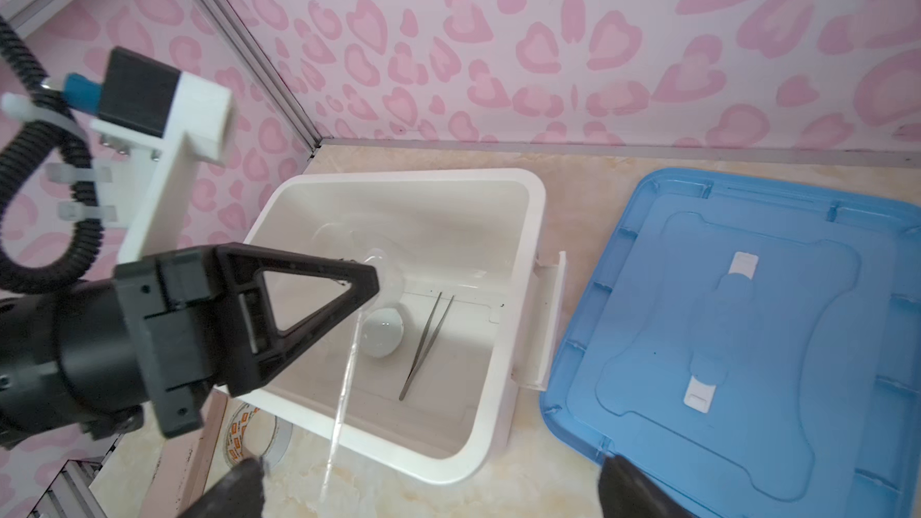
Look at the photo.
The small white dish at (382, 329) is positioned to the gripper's left.
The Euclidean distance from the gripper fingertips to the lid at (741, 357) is 14 in.
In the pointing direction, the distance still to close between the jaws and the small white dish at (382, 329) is 13 in.
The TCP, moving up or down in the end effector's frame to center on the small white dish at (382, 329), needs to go 7 in down.
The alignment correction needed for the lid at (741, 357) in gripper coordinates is 11 in right and 5 in down.
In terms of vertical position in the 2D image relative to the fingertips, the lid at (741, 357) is further up.
